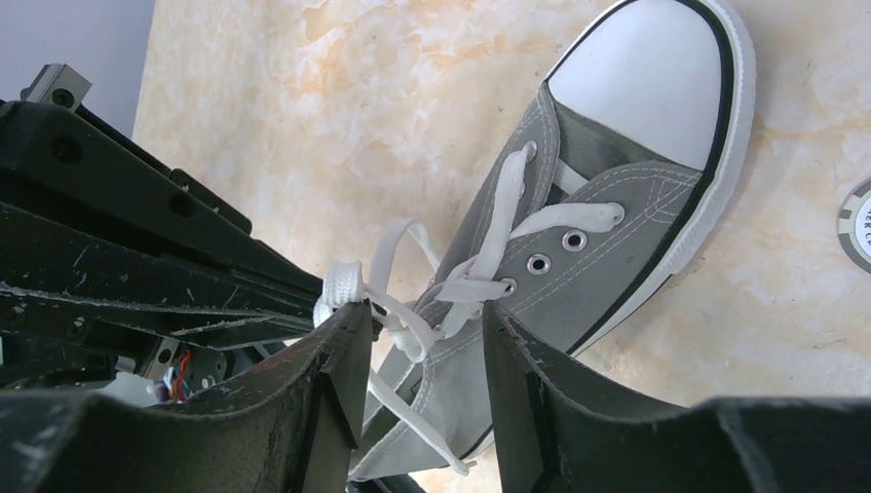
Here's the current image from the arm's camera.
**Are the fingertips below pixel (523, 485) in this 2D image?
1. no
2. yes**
1

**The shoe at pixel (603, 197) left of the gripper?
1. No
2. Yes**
1

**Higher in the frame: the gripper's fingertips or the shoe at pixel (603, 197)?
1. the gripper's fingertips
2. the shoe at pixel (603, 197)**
2

